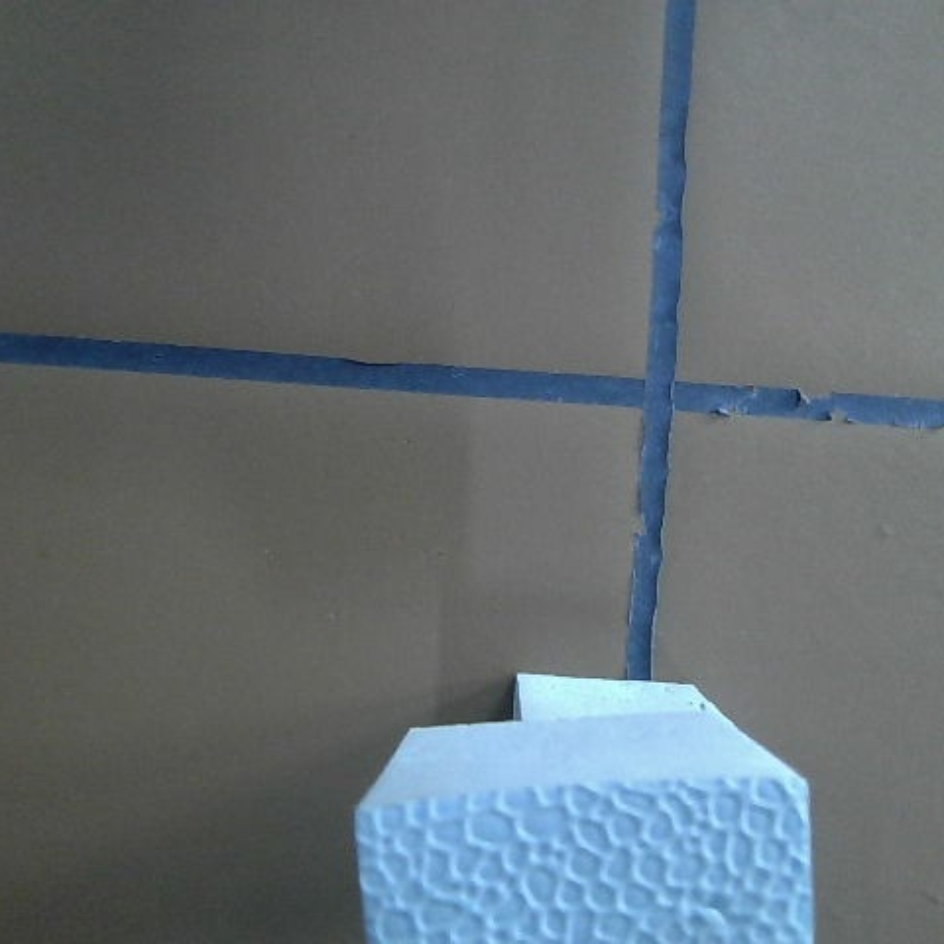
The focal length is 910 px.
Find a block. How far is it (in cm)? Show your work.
Position in the image: (616, 826)
Endpoints: (356, 826), (809, 826)
Size in the image = 809 - 356 = 453 px
Physical size ≈ 6.6 cm
Depth = focal length · physical size / size in the image = 910 · 6.6 / 453 = 13.3 cm
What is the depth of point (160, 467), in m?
0.30
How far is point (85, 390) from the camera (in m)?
0.30
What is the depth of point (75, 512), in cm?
30.0
